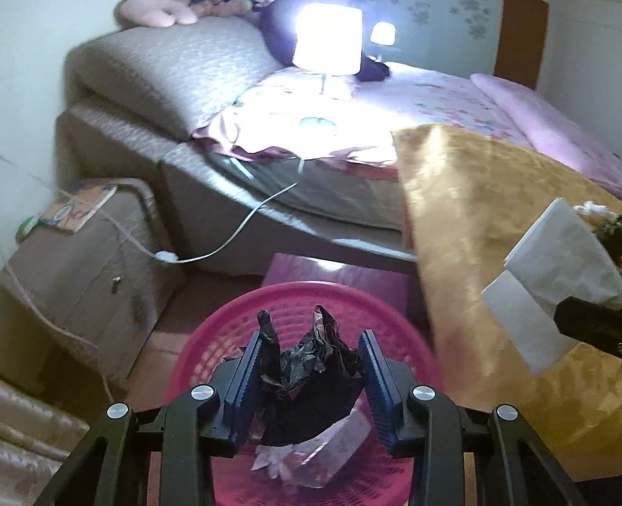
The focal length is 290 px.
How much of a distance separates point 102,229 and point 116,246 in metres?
0.059

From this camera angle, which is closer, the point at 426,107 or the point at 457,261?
the point at 457,261

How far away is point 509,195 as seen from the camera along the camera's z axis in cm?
26.4

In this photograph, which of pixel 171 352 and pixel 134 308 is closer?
pixel 134 308

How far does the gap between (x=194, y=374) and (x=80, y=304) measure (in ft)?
1.719

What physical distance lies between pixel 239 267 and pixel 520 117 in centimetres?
126.8

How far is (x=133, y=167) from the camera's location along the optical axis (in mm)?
670

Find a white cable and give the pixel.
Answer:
(166,257)

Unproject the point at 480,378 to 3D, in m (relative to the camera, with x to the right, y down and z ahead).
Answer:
(0.103, 0.074, 0.140)

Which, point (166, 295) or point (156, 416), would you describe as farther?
point (166, 295)

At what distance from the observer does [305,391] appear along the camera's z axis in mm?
97

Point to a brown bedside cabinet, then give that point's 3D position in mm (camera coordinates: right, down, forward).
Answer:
(77,257), at (-525, 2, 492)

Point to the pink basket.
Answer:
(216, 357)

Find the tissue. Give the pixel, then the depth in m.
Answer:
[554,257], 0.096 m

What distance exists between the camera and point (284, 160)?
680 millimetres

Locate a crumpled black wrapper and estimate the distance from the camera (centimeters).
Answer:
(311, 379), 9.7 centimeters

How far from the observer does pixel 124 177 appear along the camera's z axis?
2.284ft

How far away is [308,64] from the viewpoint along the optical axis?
0.588 metres

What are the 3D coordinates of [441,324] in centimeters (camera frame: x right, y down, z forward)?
(10.2, 5.5, 20.4)

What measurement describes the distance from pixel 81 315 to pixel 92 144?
1.639ft

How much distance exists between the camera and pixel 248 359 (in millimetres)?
92

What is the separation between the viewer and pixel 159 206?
0.750 m

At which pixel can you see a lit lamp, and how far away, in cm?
(327, 46), 55.5 cm
